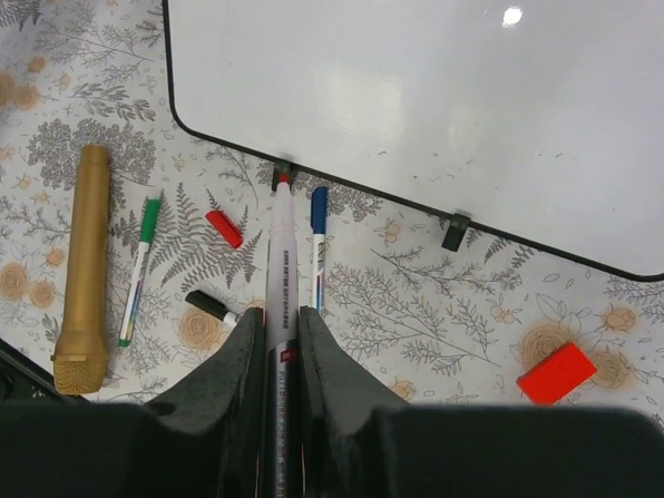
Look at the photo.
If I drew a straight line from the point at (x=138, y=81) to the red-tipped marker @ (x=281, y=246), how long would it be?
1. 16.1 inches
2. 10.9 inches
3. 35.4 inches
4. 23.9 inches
1.
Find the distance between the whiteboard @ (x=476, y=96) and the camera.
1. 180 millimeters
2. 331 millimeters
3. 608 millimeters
2.
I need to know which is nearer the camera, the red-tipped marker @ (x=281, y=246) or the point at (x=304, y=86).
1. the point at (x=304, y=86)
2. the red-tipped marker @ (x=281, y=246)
2.
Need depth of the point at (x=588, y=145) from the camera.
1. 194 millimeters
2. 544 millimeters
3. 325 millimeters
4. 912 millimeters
3.
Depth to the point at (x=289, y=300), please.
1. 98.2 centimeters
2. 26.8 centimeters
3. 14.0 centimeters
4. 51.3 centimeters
3.
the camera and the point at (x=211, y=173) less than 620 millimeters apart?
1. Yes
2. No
1.
